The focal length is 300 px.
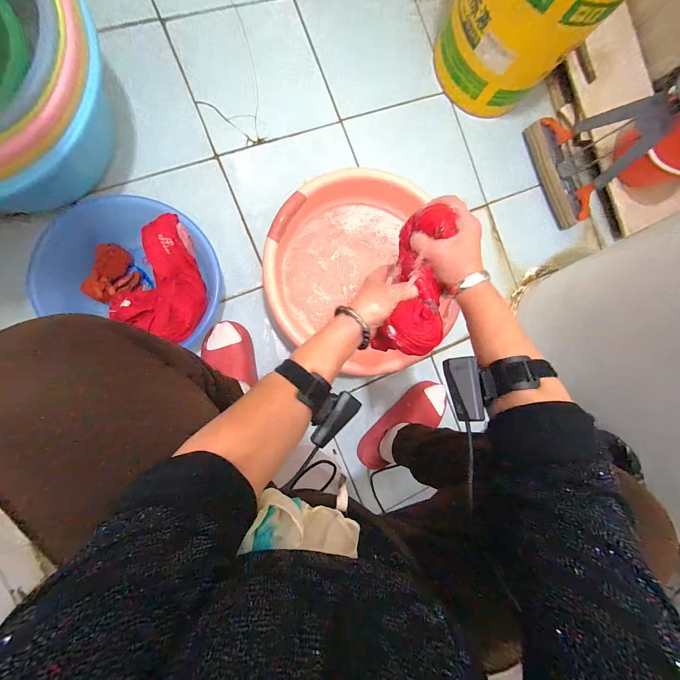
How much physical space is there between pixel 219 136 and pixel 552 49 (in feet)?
2.256

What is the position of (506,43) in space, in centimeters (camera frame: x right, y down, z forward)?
(32.3, -57.5, 57.4)

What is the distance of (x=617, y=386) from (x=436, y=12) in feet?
3.203

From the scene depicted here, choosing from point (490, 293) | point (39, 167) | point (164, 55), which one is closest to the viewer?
point (490, 293)

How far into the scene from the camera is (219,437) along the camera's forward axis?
0.899ft

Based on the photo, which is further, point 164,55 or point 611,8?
point 164,55

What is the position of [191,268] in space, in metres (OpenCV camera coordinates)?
(-0.288, -0.139, 0.573)

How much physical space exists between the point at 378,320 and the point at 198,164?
561 mm

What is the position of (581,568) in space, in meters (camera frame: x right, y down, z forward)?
(0.177, 0.167, 0.217)

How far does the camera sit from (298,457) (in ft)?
1.987

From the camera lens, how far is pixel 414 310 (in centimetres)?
35.4

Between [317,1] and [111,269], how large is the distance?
75.7 cm

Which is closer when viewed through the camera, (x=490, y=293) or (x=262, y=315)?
(x=490, y=293)

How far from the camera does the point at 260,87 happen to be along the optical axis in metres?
0.660

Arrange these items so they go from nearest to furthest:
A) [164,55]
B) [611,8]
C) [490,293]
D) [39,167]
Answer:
[490,293] < [39,167] < [611,8] < [164,55]

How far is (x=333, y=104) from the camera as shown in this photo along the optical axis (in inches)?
27.11

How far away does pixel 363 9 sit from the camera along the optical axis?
697 millimetres

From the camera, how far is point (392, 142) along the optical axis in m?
0.736

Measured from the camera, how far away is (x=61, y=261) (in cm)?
54.2

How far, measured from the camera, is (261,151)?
66.5 centimetres

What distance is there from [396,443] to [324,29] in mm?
942

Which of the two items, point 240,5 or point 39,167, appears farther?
point 240,5

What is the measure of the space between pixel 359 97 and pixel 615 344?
0.774 m
